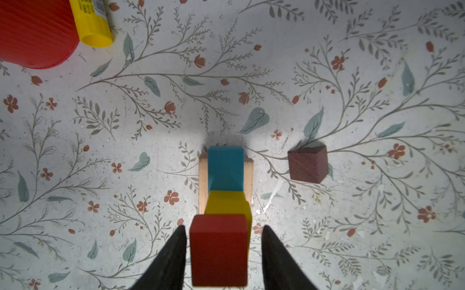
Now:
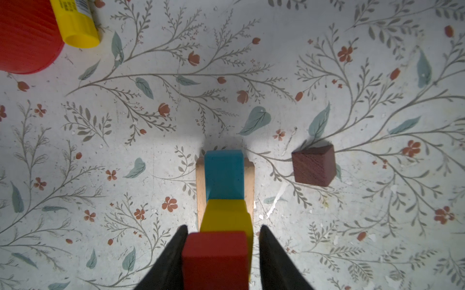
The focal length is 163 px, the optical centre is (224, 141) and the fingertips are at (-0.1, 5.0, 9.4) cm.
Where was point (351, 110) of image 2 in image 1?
[342, 114]
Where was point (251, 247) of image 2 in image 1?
[249, 231]
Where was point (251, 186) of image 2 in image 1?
[250, 181]
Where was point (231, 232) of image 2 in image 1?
[233, 214]
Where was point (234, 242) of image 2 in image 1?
[235, 222]
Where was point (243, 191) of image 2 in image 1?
[243, 184]
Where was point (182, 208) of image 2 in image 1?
[183, 202]
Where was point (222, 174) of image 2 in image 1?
[224, 167]
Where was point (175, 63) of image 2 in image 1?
[182, 64]
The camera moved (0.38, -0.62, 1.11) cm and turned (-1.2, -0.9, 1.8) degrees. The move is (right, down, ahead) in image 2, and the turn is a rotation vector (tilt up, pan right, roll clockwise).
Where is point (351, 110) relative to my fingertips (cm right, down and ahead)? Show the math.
Match in image 1: (342, 114)
Lens distortion: small
With the camera's turn undone = (342, 114) rotated by (1.2, 0.9, -1.8) degrees = (345, 106)
Disparity in x = 345 - 351 = -6 px, too small to triangulate
Estimated depth: about 15.2 cm
Right of the camera: about 11.9 cm
Down from the camera: about -2.7 cm
Offset = (right, down, depth) - fingertips = (11.9, -2.7, 15.2) - (-0.1, 5.0, 9.4) = (12.0, -7.7, 5.8) cm
Between the fingers? no
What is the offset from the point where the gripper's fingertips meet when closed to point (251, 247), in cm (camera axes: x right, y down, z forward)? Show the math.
Match in image 1: (249, 231)
Lens distortion: small
With the camera's turn undone = (249, 231) rotated by (1.2, 0.9, -1.8) degrees = (254, 226)
Disparity in y = 226 - 247 = -21 px
Pixels from centre = 226 - 141 = 85 px
Depth = (focal length * move down - pixels from centre * move ahead) / disparity = (163 * (-0.62) - 85 * 1.11) / (-21) = (-101.06 - 94.35) / (-21) = -195.41 / (-21) = 9.3 cm
Right of the camera: about 1.5 cm
Down from the camera: about 5.7 cm
Offset = (right, down, depth) - fingertips = (1.5, 5.7, 9.3) - (-0.1, 5.0, 9.4) = (1.6, 0.7, -0.1) cm
Between the fingers? yes
